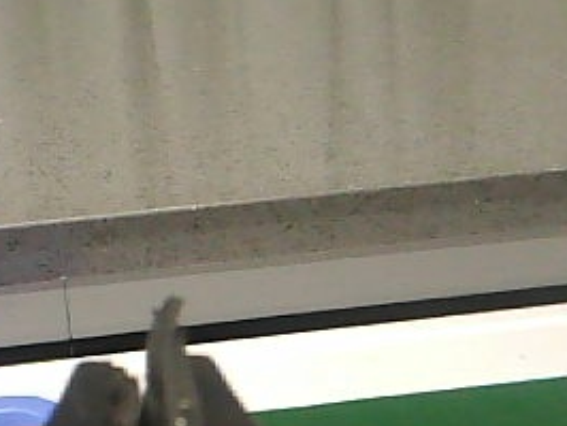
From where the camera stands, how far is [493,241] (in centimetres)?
67.1

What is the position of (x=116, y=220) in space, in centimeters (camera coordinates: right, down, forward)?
(-9.9, 0.5, 61.2)

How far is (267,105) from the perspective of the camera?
788 millimetres

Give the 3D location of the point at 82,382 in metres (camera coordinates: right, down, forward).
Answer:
(-0.021, 0.018, 0.108)

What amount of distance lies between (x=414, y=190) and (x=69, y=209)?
0.680 ft

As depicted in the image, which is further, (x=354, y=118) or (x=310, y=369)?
(x=354, y=118)

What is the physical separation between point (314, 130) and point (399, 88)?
0.355ft

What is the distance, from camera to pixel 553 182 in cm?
65.5

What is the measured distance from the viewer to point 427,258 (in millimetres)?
671

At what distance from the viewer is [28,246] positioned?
60.7cm

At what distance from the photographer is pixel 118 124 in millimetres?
764

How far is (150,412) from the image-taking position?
0.360 ft

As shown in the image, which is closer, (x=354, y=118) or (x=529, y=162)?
(x=529, y=162)

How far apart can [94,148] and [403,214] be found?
0.720ft

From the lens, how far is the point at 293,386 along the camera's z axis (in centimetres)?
61.6

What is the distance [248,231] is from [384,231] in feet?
0.274

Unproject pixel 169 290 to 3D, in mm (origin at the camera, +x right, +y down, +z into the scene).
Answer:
(-70, 48, 644)

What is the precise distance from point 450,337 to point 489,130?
14.6 centimetres

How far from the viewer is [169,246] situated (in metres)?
0.628

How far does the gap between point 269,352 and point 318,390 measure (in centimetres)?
5.0

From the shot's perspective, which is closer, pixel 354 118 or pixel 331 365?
pixel 331 365
